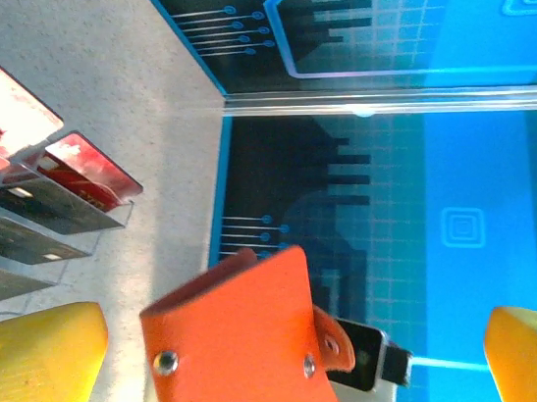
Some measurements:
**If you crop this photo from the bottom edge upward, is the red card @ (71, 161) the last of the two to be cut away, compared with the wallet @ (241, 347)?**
Yes.

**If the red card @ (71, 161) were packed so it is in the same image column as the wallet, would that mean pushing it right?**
Yes.

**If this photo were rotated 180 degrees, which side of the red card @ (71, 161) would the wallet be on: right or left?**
Left.

